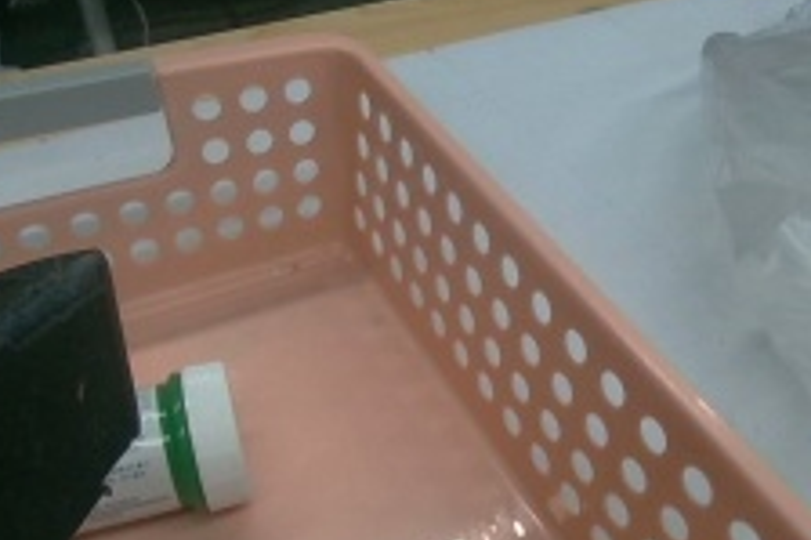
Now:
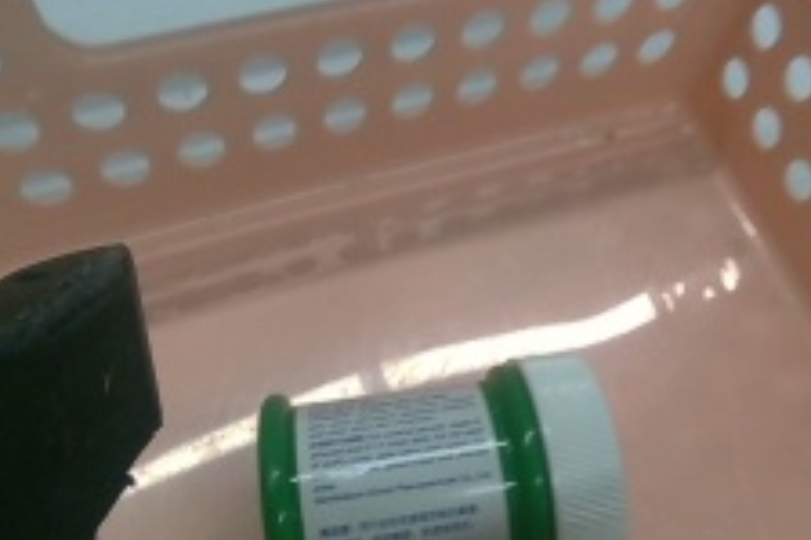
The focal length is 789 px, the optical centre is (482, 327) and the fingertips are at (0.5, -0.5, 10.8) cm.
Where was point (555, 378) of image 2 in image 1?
[200, 374]
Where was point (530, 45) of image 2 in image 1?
[217, 210]
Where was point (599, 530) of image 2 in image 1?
[224, 464]
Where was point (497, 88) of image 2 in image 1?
[204, 240]
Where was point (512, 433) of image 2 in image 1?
[167, 407]
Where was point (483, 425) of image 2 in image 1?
[151, 405]
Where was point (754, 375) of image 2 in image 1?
[384, 389]
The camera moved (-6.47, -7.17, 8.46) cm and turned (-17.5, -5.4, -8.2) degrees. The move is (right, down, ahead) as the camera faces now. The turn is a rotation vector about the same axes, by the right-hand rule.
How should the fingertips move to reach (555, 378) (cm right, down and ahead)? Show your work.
Same point in image 1: (200, 374)
Lens distortion: small
Without the rotation = (200, 374) rotated by (17.5, 5.4, 8.2) degrees = (287, 95)
Shift in y = 95 - 378 = -283 px
Pixels from centre = 95 - 327 = -232 px
Depth = (focal length * move down - pixels from centre * move ahead) / shift = (789 * (-7.17) - (-232) * 8.46) / (-283) = (-5657.13 - (-1962.72)) / (-283) = -3694.41 / (-283) = 13.1 cm
Right of the camera = (x - centre x) * depth / focal length = (555 - 482) * 13.1 / 789 = 1.2 cm
Down from the camera = (y - centre y) * depth / focal length = (378 - 327) * 13.1 / 789 = 0.8 cm
Offset = (right, down, depth) - fingertips = (1.2, 0.8, 13.1) - (0.5, -0.5, 10.8) = (0.7, 1.3, 2.3) cm
Between the fingers? no
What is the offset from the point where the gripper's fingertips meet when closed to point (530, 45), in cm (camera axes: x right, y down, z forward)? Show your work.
Same point in image 1: (217, 210)
Lens distortion: small
Without the rotation = (217, 210) rotated by (17.5, 5.4, 8.2) degrees = (313, -85)
Shift in x = 313 - 530 = -217 px
Pixels from centre = 313 - 482 = -169 px
Depth = (focal length * move right - pixels from centre * move ahead) / shift = (789 * (-6.47) - (-169) * 8.46) / (-217) = (-5104.83 - (-1429.74)) / (-217) = -3675.09 / (-217) = 16.9 cm
Right of the camera = (x - centre x) * depth / focal length = (530 - 482) * 16.9 / 789 = 1.0 cm
Down from the camera = (y - centre y) * depth / focal length = (45 - 327) * 16.9 / 789 = -6.0 cm
Offset = (right, down, depth) - fingertips = (1.0, -6.0, 16.9) - (0.5, -0.5, 10.8) = (0.5, -5.5, 6.1) cm
Between the fingers? no
